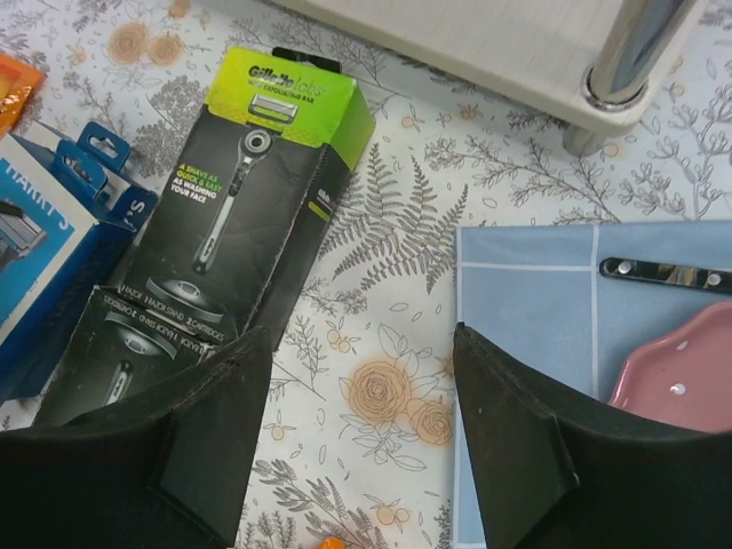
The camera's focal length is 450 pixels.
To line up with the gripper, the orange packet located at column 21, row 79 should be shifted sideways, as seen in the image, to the right.
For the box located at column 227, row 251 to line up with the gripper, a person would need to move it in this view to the right.
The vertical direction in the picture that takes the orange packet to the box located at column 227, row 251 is down.
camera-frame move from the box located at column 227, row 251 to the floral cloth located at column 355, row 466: 7.9 cm right, 14.0 cm down and 1.6 cm forward
